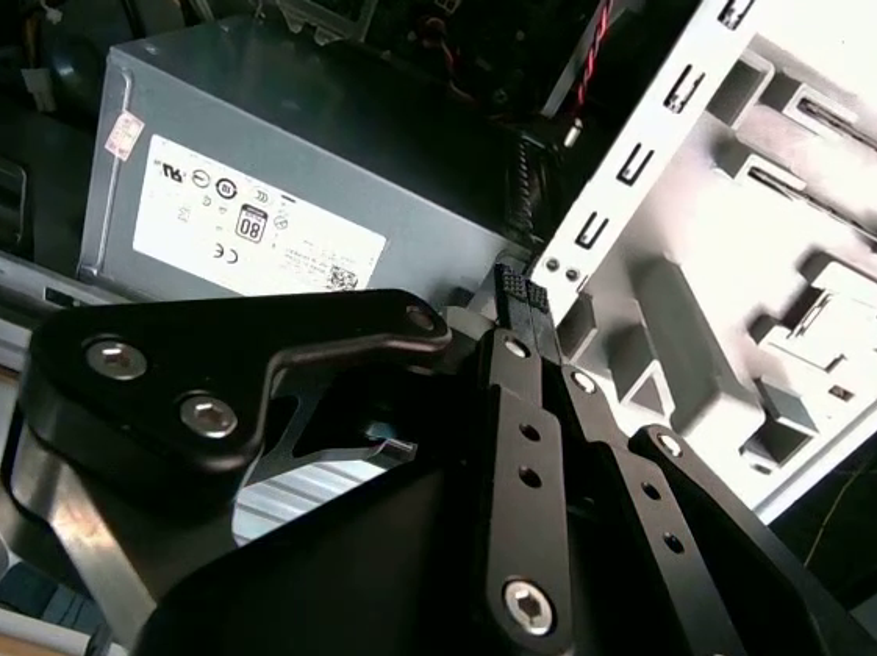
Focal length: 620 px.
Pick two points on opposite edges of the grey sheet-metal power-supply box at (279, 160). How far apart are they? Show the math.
True size ≈ 15.2 cm
Opposite edges: (96, 157), (505, 164)
Size in the image = √((505 − 96)² + (164 − 157)²) = 409 px
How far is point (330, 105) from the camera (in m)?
0.221
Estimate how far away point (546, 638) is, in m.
0.063
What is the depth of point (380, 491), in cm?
8.3
